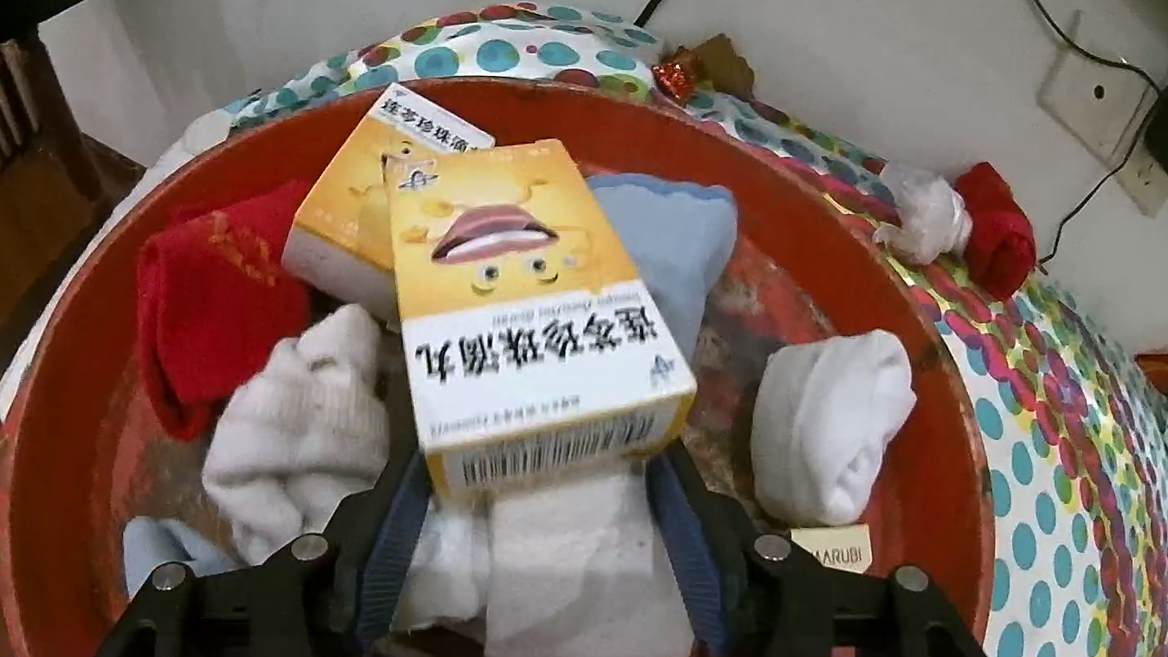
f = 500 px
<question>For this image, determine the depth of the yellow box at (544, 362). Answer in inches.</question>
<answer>3.5</answer>
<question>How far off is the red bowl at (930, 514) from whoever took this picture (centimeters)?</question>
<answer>12.6</answer>
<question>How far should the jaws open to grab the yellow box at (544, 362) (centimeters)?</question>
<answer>4.8</answer>
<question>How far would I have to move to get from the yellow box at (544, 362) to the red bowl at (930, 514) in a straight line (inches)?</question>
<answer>5.9</answer>
